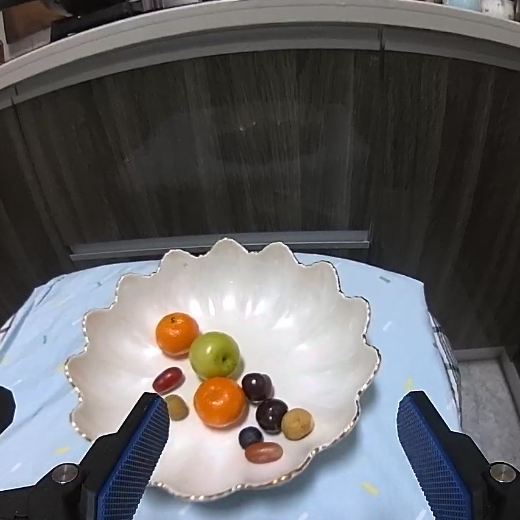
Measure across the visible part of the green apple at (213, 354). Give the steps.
True span ≈ 4.9 cm
Edges: (188, 357), (239, 352)
Span in pixels = √((239 − 188)² + (357 − 352)²) = 51 px
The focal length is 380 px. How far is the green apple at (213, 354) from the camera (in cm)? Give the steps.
Depth = focal length × true span ÷ span in pixels = 380 × 4.9 ÷ 51 = 36.5 cm
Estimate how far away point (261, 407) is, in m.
0.322
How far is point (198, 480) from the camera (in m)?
0.276
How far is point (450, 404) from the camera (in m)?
0.321
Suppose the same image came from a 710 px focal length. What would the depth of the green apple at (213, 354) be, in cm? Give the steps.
Depth = focal length × true span ÷ span in pixels = 710 × 4.9 ÷ 51 = 68.2 cm
